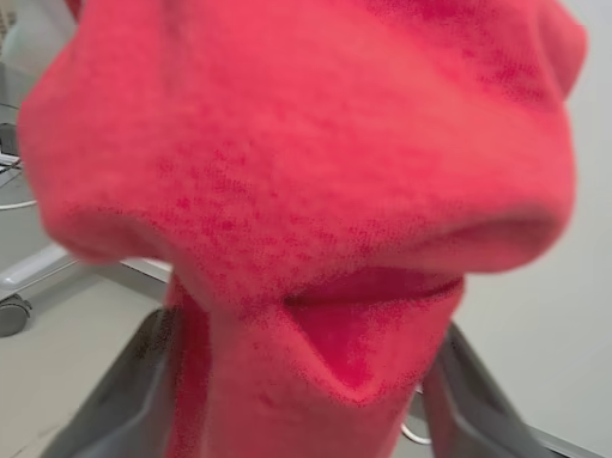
1. How far back from the lens is point x=189, y=20? Report lengths in centimetres. Write numbers in words.
Seven centimetres
2. What is the distance between point x=337, y=29 and point x=358, y=444, measured point to point? Report lengths in centimetres. Write numbers in words.
Six centimetres
3. Say how far point x=609, y=325 is from point x=122, y=380. Report lengths in centimetres. Write numbers in words.
Sixty-one centimetres
4. Say how far point x=277, y=20 is from point x=189, y=20. Report lengths in centimetres. Write numbers in words.
One centimetre
